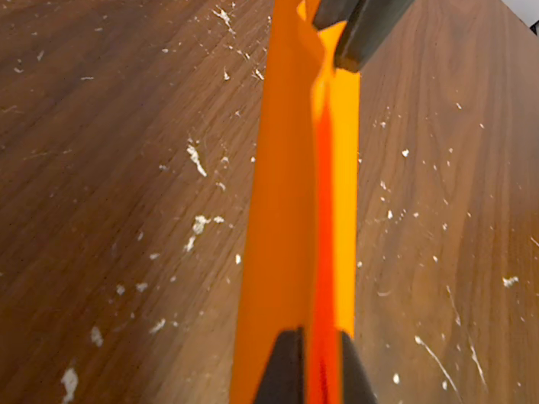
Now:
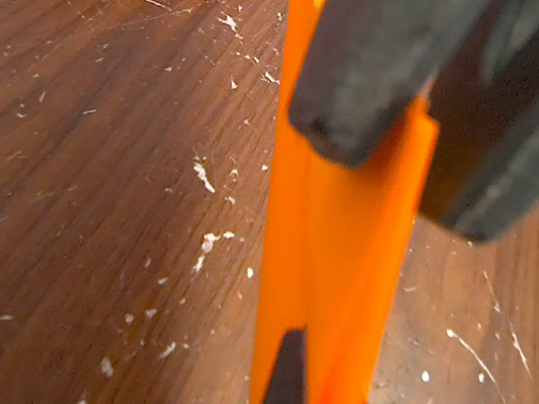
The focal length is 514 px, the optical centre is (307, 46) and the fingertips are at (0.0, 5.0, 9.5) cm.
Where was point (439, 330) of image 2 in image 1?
[408, 336]
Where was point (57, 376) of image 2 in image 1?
[45, 340]
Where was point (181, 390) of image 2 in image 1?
[169, 368]
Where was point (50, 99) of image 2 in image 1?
[47, 59]
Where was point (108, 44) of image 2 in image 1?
[107, 16]
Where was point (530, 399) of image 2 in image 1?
out of view
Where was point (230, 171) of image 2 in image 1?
[221, 158]
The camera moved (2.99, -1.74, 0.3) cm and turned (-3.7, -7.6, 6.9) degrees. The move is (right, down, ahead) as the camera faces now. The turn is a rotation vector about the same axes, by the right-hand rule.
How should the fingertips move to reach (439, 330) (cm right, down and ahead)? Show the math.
In image 1: (408, 336)
Lens distortion: small
Corrected for the turn = (408, 336) rotated by (3.7, 7.6, -6.9) degrees = (509, 286)
Parallax in x = 509 - 439 = 70 px
Pixels from centre = 509 - 307 = 202 px
Depth = (focal length * move right - pixels from centre * move ahead) / parallax = (514 * 2.99 - 202 * 0.3) / 70 = (1536.86 - 60.6) / 70 = 1476.26 / 70 = 21.1 cm
Right of the camera: about 5.4 cm
Down from the camera: about 10.8 cm
From the fingertips = (right, down, depth) - fingertips = (5.4, 10.8, 21.1) - (0.0, 5.0, 9.5) = (5.4, 5.8, 11.6) cm
Between the fingers? no
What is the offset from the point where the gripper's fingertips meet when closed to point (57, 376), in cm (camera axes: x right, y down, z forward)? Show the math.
In image 1: (45, 340)
Lens distortion: small
Corrected for the turn = (45, 340) rotated by (3.7, 7.6, -6.9) degrees = (164, 307)
Parallax in x = 164 - 57 = 107 px
Pixels from centre = 164 - 307 = -143 px
Depth = (focal length * move right - pixels from centre * move ahead) / parallax = (514 * 2.99 - (-143) * 0.3) / 107 = (1536.86 - (-42.9)) / 107 = 1579.76 / 107 = 14.8 cm
Right of the camera: about -7.2 cm
Down from the camera: about 8.8 cm
From the fingertips = (right, down, depth) - fingertips = (-7.2, 8.8, 14.8) - (0.0, 5.0, 9.5) = (-7.2, 3.8, 5.3) cm
Between the fingers? no
